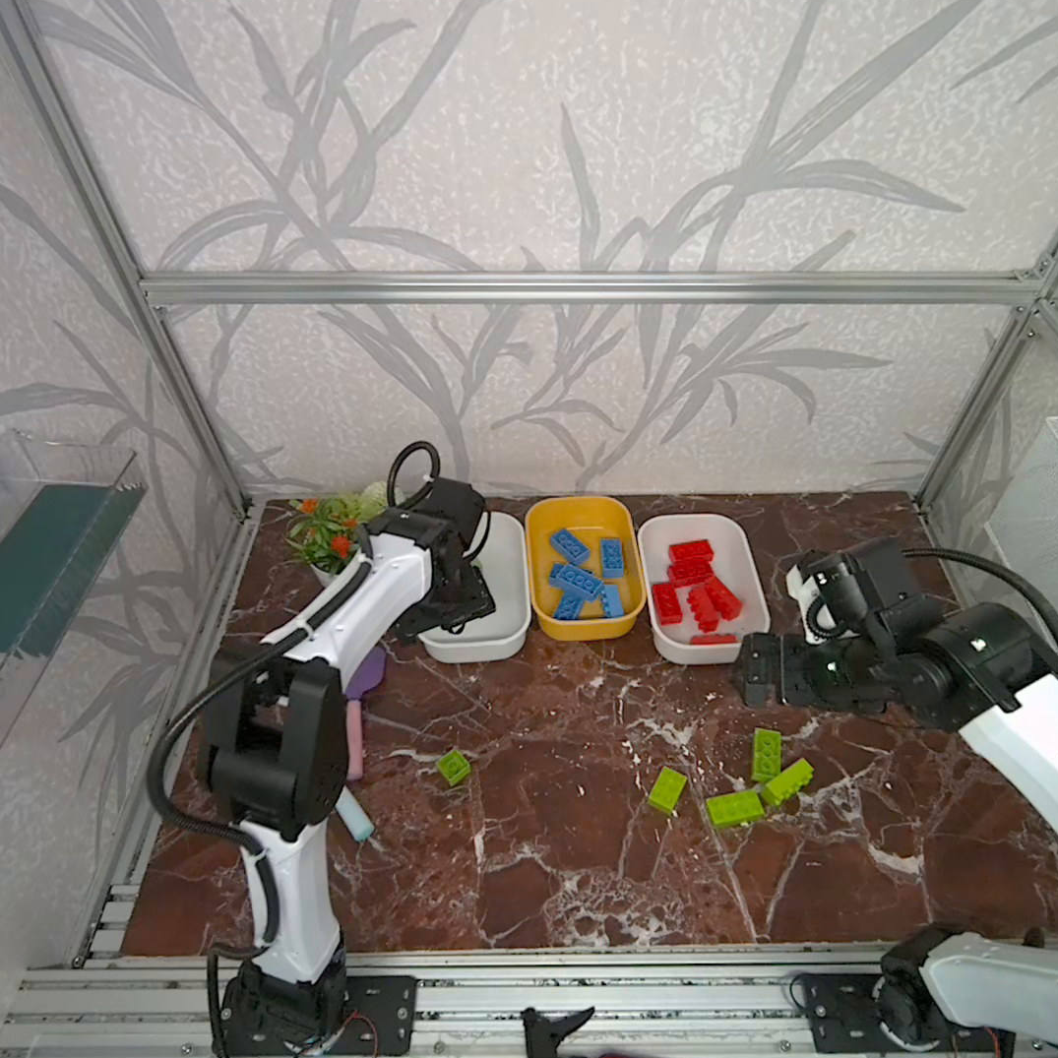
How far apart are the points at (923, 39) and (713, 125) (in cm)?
22.6
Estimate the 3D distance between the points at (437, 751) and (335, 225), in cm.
68.1
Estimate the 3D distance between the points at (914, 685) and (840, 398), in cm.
75.2
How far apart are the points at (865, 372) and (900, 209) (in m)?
0.244
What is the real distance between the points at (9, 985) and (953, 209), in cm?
140.0
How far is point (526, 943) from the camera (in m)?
0.804
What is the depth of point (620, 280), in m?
0.966
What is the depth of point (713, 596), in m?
1.062
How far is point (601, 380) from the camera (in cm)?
109.9
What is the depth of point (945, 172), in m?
0.873
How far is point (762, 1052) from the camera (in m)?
0.741
